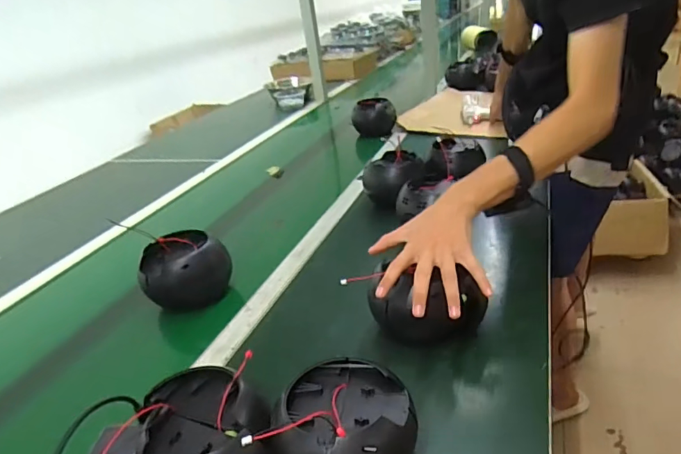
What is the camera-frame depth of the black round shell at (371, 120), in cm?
141.2
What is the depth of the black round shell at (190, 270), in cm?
74.4
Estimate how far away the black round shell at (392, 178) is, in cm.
98.0
